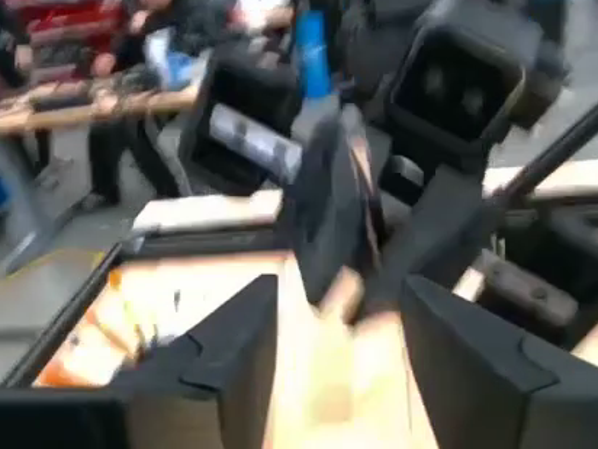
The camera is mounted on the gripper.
[request] Could you figure out which of the surface at (x=443, y=64) and the surface at (x=2, y=144) is farther away?
[reply] the surface at (x=2, y=144)
[request] How far does the surface at (x=83, y=244) lie from the point of view of this shot?
[reply] 2.65 metres
[request] Which is the more distant of the surface at (x=97, y=154) and the surface at (x=141, y=121)?
[reply] the surface at (x=97, y=154)
